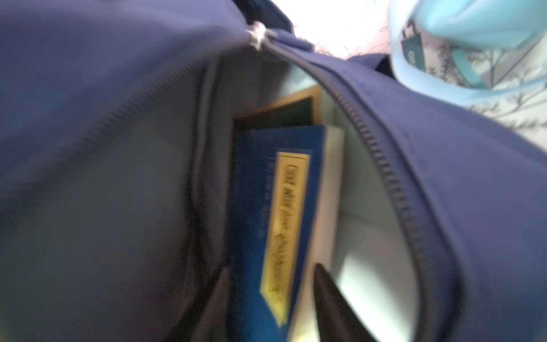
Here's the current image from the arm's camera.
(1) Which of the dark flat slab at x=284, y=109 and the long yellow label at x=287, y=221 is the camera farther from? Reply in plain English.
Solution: The dark flat slab is more distant.
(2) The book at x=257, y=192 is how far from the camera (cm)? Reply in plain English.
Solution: Its depth is about 13.8 centimetres.
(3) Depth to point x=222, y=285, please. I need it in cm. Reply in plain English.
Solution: It's roughly 8.4 centimetres from the lens.
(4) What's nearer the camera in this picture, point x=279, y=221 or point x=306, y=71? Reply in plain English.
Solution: Point x=306, y=71 is closer to the camera.
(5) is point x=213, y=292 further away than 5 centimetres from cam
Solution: yes
